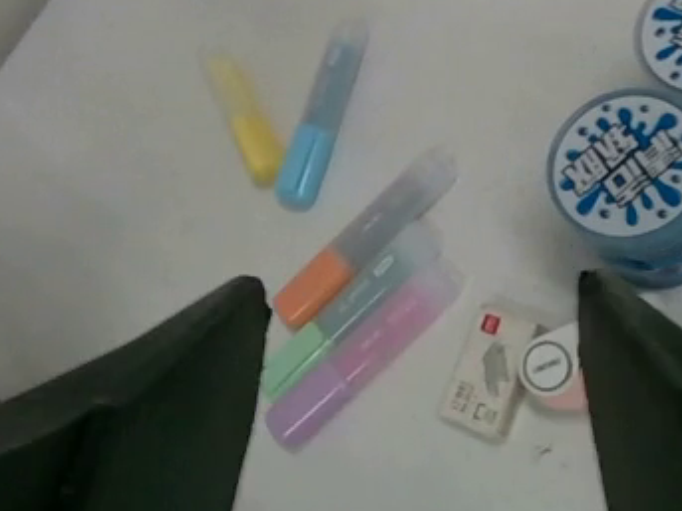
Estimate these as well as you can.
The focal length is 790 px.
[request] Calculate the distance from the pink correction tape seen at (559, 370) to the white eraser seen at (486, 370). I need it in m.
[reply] roughly 0.036m
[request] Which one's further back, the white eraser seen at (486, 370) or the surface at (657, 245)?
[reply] the white eraser seen at (486, 370)
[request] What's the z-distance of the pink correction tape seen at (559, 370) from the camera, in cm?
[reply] roughly 34.3cm
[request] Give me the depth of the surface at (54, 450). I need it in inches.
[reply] roughly 3.1in
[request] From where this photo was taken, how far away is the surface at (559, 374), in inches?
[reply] roughly 13.4in
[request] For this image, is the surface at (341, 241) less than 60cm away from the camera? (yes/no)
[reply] yes
